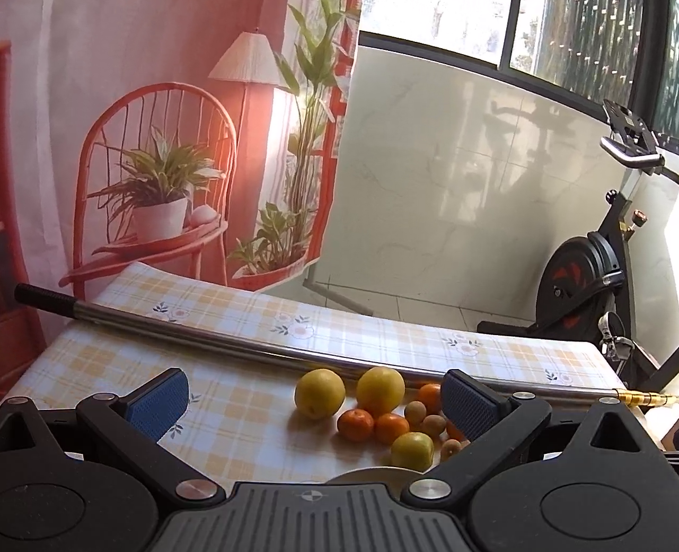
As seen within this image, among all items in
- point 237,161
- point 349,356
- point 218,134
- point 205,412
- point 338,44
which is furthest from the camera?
point 338,44

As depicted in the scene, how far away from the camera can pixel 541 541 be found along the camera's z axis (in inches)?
1.73

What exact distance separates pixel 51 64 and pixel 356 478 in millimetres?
700

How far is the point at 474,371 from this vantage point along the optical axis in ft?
1.844

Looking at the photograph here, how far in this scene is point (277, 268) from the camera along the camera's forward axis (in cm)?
123.5

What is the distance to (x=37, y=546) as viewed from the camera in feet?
0.114

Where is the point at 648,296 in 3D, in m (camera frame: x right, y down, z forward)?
(1.160, 0.073, 1.145)

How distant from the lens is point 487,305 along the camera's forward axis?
1.723 m

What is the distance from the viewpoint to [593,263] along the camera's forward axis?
1179mm

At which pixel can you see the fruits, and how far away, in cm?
(384, 421), 41.2 cm

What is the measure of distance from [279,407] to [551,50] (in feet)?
5.902

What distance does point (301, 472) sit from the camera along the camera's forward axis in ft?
1.193

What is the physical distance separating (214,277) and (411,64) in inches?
39.86

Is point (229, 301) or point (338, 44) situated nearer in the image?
point (229, 301)

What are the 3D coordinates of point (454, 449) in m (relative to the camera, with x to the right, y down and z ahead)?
(0.129, 0.189, 0.395)

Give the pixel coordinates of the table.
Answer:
(225, 323)

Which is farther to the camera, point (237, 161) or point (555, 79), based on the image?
point (555, 79)

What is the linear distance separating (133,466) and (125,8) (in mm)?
725

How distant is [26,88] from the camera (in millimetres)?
406
